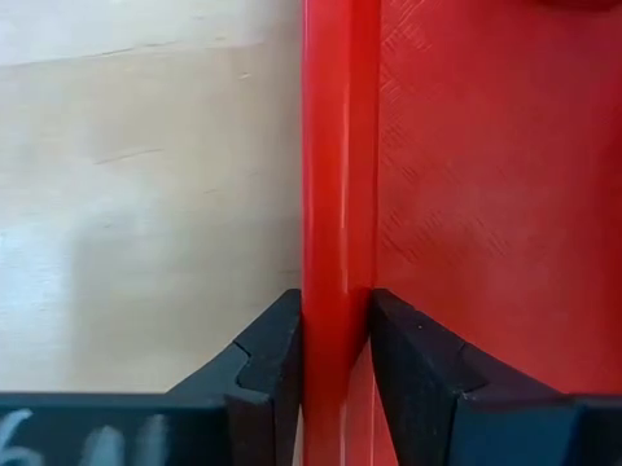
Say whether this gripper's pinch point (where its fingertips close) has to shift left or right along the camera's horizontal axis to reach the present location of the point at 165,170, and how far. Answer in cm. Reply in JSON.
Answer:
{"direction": "left", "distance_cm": 4.4}

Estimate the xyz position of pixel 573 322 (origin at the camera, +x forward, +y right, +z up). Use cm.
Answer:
(11.5, 7.2, -2.5)

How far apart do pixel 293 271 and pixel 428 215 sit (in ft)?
0.123

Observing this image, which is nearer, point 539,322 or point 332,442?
point 332,442

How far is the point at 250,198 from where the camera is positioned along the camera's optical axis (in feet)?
0.349

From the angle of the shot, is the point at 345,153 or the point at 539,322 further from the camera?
the point at 539,322

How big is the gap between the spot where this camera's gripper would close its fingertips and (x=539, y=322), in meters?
0.054

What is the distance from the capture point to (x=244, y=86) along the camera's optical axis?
10.4 centimetres

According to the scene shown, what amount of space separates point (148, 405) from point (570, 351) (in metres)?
0.119

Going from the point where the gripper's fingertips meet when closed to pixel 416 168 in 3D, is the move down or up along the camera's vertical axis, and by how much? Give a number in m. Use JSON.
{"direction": "up", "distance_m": 0.036}

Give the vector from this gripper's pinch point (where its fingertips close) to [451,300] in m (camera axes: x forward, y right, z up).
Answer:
(0.001, 0.029, 0.002)

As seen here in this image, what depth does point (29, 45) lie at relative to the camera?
3.76 inches

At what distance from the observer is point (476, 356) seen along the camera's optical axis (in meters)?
0.070

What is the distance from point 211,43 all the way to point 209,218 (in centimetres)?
4.3

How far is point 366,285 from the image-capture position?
0.101 meters

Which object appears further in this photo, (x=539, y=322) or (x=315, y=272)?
(x=539, y=322)

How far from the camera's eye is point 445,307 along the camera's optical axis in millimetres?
110

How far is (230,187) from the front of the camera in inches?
4.16

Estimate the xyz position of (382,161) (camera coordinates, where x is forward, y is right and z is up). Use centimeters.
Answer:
(10.6, 1.8, 1.8)

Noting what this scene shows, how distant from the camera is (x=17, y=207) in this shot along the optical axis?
3.86 inches

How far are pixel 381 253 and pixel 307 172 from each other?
30mm

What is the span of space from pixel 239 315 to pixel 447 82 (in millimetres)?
80

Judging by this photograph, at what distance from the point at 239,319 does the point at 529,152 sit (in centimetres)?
8.7

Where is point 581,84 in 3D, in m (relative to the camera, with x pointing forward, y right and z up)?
(0.108, 0.069, 0.038)

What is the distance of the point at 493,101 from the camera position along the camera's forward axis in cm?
10.7
